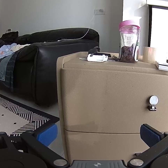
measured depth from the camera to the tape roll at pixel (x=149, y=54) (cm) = 37.9
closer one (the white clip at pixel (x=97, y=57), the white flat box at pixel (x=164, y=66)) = white flat box
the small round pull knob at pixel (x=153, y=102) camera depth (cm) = 25.8
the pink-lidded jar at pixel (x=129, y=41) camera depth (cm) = 32.4
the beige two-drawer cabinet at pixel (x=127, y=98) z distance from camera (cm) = 26.9
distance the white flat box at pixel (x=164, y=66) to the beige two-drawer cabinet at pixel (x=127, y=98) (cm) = 11.2
